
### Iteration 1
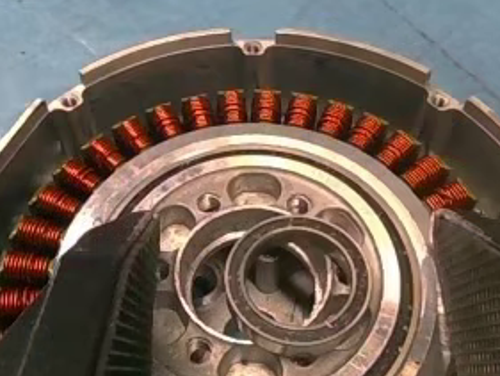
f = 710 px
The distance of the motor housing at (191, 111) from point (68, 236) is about 3.0 cm.
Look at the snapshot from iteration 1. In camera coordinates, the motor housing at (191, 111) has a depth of 12.1 cm.

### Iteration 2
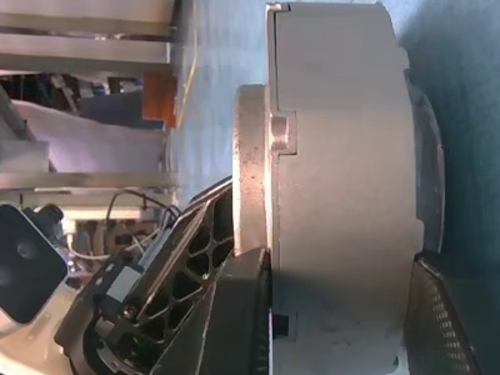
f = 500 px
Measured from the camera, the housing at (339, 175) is 8.4 cm away.
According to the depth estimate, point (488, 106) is 10.4 cm from the camera.
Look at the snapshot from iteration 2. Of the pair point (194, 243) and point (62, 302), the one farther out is point (62, 302).
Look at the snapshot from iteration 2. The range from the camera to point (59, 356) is 18.9 cm.
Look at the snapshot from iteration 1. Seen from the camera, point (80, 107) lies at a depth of 11.6 cm.
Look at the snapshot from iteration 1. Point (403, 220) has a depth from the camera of 11.1 cm.
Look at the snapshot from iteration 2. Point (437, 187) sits 9.2 cm from the camera.
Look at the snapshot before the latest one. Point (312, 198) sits 11.4 cm from the camera.
